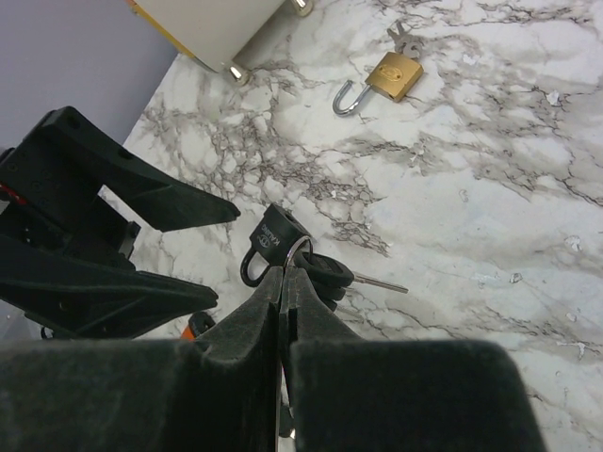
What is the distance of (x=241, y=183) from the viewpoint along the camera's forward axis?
46.9cm

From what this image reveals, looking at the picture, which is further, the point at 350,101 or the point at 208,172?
the point at 208,172

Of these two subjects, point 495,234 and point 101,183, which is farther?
point 495,234

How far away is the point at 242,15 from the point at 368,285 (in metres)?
0.35

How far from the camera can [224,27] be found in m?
0.44

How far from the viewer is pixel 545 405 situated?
0.24 meters

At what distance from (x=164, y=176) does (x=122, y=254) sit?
0.210 ft

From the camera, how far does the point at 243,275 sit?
0.40m

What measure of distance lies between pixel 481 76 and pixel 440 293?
0.661 feet

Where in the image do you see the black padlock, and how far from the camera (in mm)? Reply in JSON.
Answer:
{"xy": [267, 235], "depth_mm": 384}

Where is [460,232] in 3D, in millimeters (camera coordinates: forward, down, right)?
(307, 4, 130)

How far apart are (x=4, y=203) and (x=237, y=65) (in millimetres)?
387

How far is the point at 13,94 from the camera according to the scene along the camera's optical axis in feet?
1.87

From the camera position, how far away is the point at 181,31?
405 millimetres

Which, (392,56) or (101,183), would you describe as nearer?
(101,183)

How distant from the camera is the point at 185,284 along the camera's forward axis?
7.89 inches

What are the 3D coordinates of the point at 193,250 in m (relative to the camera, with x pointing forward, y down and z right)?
(0.482, 0.030, -0.142)

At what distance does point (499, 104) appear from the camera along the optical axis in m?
0.32
